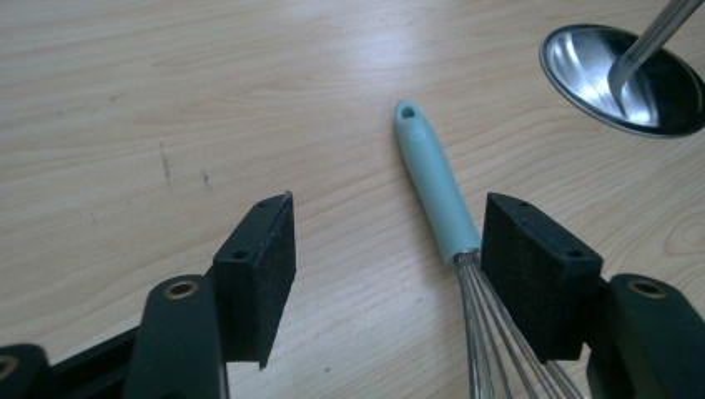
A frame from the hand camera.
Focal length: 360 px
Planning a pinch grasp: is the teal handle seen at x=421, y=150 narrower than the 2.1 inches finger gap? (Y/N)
Y
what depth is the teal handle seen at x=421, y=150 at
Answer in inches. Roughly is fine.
9
